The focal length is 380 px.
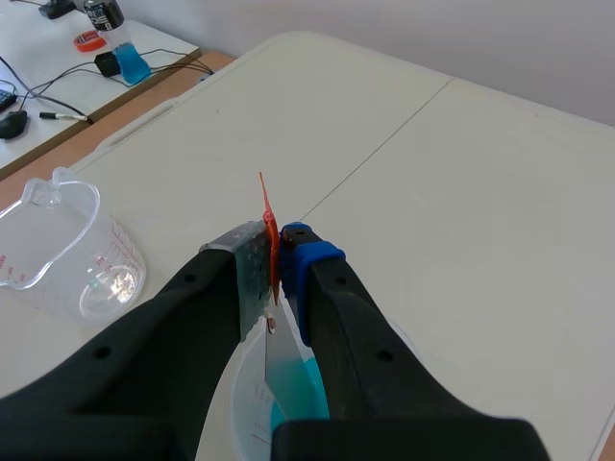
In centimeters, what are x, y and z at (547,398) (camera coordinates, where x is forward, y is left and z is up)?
(22.8, -14.3, -10.4)

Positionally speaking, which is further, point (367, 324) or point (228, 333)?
point (228, 333)

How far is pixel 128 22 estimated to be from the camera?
3.786 feet

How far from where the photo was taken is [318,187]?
35.6 cm

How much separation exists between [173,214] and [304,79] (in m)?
0.235

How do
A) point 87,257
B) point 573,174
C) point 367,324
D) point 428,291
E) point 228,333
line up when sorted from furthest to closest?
1. point 573,174
2. point 428,291
3. point 87,257
4. point 228,333
5. point 367,324

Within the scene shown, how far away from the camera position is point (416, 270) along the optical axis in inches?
11.48

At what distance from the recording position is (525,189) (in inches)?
12.63

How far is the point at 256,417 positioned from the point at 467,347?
149 mm

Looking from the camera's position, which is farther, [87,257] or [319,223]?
[319,223]

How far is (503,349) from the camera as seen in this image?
248 millimetres

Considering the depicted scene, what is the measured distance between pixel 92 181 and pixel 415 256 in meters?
0.346

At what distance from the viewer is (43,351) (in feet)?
0.966

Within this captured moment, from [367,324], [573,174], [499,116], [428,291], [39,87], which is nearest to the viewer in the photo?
[367,324]

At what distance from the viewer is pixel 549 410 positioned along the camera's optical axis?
223 mm

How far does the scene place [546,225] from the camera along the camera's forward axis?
0.976 ft

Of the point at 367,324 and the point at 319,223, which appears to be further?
the point at 319,223

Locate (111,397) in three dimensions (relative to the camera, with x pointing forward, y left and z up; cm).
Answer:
(5.7, 3.1, -2.6)

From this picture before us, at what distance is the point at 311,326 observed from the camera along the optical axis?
0.332 feet

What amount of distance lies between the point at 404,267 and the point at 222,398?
6.41 inches

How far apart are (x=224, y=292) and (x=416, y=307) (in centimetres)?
20.8

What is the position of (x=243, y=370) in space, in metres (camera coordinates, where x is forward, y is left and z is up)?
(0.187, 0.035, -0.071)

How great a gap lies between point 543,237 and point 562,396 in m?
0.118
